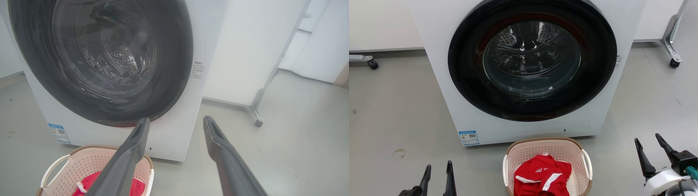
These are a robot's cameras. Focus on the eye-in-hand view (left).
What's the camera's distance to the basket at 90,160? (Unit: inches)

19.3 inches

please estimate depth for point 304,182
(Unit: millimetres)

604 millimetres

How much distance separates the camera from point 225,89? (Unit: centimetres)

101.4 centimetres

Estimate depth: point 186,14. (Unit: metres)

0.254 metres

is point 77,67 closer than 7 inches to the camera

no

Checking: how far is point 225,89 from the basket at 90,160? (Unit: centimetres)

92.8 centimetres

